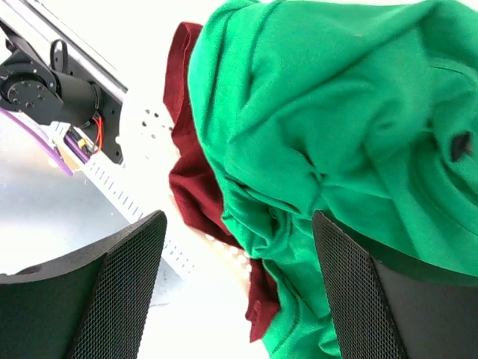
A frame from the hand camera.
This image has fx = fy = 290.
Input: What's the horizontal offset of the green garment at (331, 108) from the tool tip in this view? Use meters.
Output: 0.045 m to the right
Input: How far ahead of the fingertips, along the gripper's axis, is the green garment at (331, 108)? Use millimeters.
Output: 38 mm
